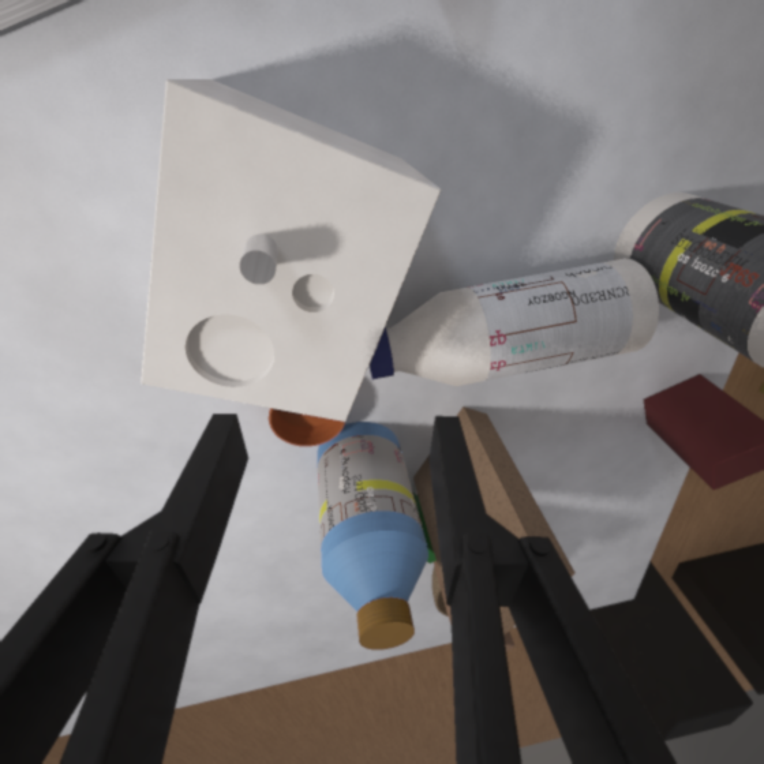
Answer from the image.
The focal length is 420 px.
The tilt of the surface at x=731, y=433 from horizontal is 90 deg.
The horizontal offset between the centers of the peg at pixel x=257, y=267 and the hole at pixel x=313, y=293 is 0.025 meters.
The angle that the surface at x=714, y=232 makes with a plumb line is 0 deg.
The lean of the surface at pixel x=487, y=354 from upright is 82 deg.
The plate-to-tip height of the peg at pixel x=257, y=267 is 0.018 meters.
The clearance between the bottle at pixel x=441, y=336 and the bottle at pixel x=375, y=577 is 0.060 meters.
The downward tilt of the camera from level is 53 deg.
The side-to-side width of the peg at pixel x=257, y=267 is 0.012 meters.
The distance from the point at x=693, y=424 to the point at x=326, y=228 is 0.308 meters.
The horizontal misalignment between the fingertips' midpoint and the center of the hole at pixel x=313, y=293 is 0.032 meters.
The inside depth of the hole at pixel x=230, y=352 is 0.005 meters.
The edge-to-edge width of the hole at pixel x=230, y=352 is 0.036 meters.
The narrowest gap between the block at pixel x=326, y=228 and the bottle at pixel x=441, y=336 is 0.006 meters.
